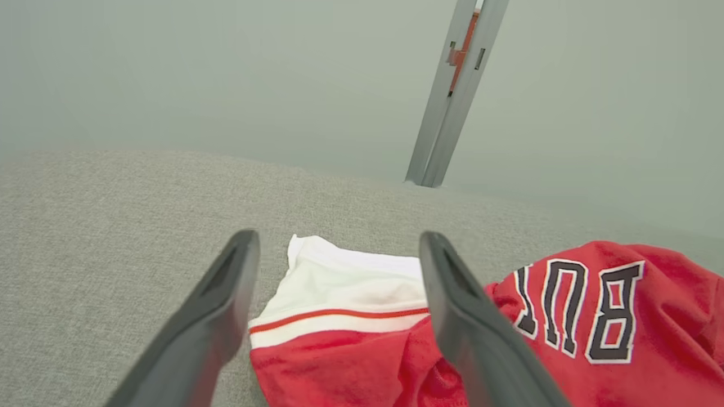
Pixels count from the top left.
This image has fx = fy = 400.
**Question:** how far away is point <75, 111> from the camera in this shot
I need it in cm.
**Answer:** 69.4

**Question:** Could you estimate how far point <60, 346> is from the camera? I need it in cm.
**Answer:** 19.4

**Question:** distance from camera to point <114, 268>? I need it in cm.
**Answer:** 24.9

**Question:** What's the length of the vector from point <105, 226> to point <141, 18>? I need it in cm.
**Answer:** 50.4

**Question:** Let me know the depth of point <524, 309>. I need it in cm.
**Answer:** 22.5

